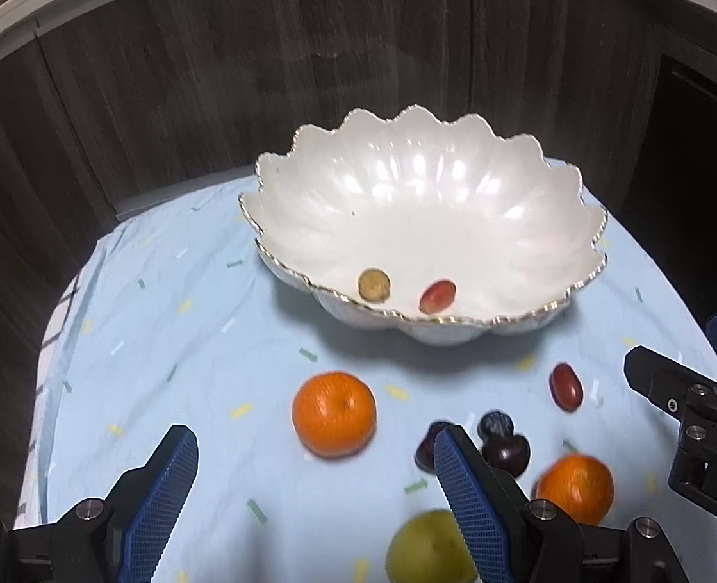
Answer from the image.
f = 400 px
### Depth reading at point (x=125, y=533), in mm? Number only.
57

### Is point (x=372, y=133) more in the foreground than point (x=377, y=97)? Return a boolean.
True

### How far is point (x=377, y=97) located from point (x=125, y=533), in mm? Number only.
580

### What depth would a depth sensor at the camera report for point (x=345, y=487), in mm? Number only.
199

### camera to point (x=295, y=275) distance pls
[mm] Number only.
233

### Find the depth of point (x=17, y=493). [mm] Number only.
486

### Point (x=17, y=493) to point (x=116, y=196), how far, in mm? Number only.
633

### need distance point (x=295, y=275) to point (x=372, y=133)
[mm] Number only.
219

